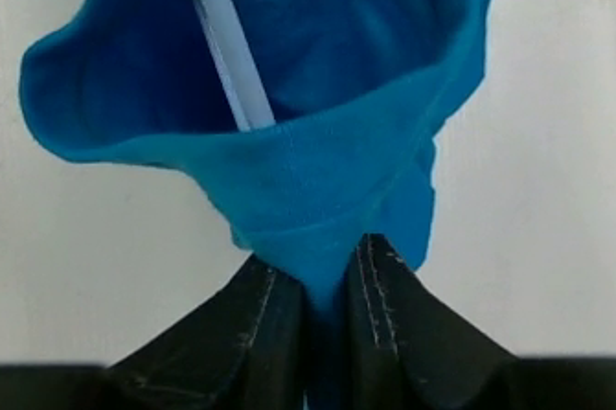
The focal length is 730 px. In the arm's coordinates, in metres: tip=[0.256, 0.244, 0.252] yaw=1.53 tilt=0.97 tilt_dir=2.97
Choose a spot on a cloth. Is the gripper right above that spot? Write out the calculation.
Cloth: at (359, 181)
Spot straight below the gripper: (243, 231)
Error right in the image ≈ 0.000 m
Error up in the image ≈ 0.012 m
Image right, in the arm's axes = (cos(yaw), sin(yaw)) = (cos(1.53), sin(1.53)) = (0.041, 0.999)
Image up, in the arm's axes = (-sin(yaw), cos(yaw)) = (-0.999, 0.041)
Move = error right * image right + error up * image up = 0.000 * (0.041, 0.999) + 0.012 * (-0.999, 0.041) = (-0.012, 0.000) m
Target = tip + move = (0.256, 0.244) + (-0.012, 0.000) = (0.244, 0.244) m
Length of the move = sqrt((-0.012)^2 + 0.000^2) = 0.012 m
Lined up (within 0.02 m)? 0.012 < 0.02, so yes
